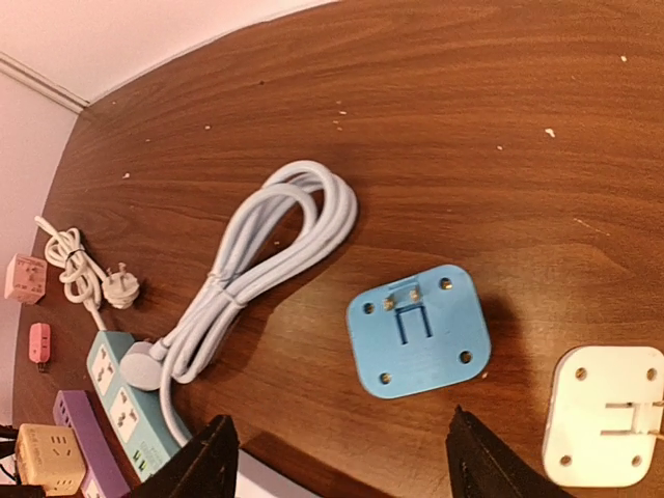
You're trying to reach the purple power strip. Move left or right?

left

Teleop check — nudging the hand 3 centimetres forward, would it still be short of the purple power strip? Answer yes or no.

yes

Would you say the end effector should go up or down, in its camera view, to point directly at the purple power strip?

In the picture, down.

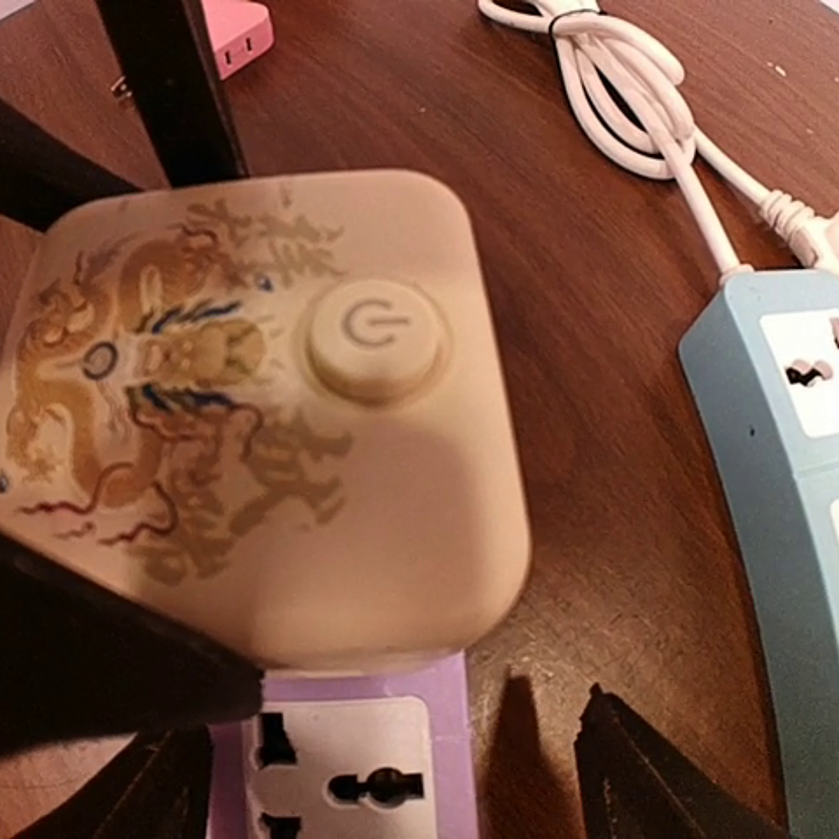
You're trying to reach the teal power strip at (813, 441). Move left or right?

right

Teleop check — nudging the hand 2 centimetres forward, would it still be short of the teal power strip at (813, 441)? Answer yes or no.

yes

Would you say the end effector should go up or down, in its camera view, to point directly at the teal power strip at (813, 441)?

In the picture, up.

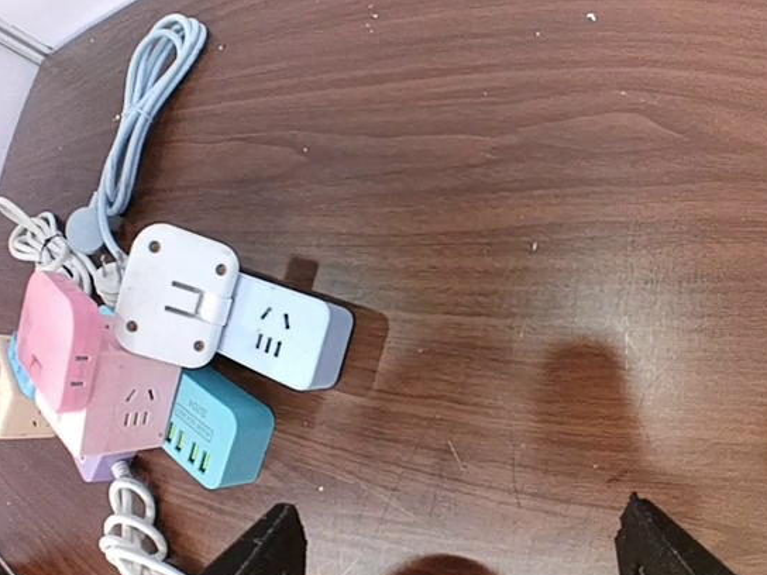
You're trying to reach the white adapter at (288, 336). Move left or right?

left

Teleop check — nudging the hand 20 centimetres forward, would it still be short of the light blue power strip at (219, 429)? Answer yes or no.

no

